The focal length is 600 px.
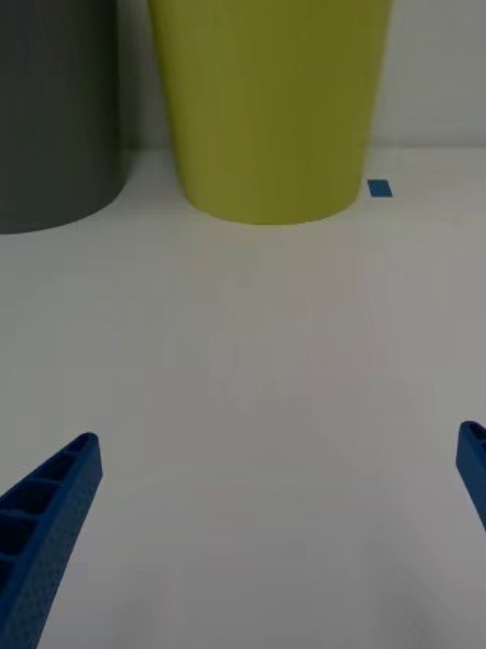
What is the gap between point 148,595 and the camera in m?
0.230

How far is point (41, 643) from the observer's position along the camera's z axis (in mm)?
219

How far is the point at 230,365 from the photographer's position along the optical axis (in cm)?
33.2

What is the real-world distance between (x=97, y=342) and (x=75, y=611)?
15.7 cm

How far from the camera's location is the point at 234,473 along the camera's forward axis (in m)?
0.274

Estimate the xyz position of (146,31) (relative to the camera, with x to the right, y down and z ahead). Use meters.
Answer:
(-0.088, -0.268, 0.527)

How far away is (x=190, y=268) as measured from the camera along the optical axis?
1.366 feet

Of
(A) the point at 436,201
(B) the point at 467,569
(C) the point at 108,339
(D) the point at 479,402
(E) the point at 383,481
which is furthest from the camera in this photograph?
(A) the point at 436,201

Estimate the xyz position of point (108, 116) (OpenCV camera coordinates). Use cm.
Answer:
(-10.7, -16.6, 46.8)

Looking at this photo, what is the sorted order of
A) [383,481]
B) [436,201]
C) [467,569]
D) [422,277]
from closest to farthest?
[467,569] → [383,481] → [422,277] → [436,201]

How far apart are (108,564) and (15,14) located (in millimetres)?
326

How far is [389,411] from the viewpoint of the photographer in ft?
0.985

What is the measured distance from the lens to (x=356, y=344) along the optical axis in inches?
13.51

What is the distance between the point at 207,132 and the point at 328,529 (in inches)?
11.66

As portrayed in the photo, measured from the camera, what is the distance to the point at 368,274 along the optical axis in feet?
1.324

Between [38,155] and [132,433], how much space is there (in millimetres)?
239

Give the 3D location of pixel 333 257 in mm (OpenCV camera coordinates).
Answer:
(65, -48, 424)

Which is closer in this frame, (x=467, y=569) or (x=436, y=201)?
(x=467, y=569)

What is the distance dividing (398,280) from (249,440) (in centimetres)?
17.1

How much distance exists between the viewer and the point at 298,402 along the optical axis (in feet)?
1.012

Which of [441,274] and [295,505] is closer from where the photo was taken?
[295,505]

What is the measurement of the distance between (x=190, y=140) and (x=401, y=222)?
0.584 ft

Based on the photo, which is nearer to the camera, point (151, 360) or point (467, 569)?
point (467, 569)
